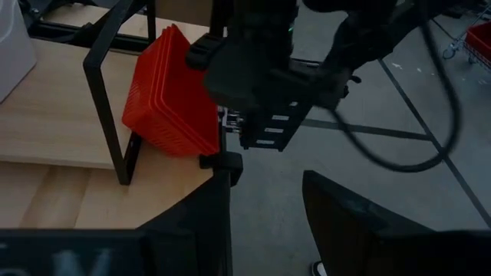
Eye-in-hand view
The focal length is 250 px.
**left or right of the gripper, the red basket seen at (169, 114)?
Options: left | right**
left

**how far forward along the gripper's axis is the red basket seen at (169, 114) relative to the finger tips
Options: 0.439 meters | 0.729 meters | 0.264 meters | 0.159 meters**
0.159 meters

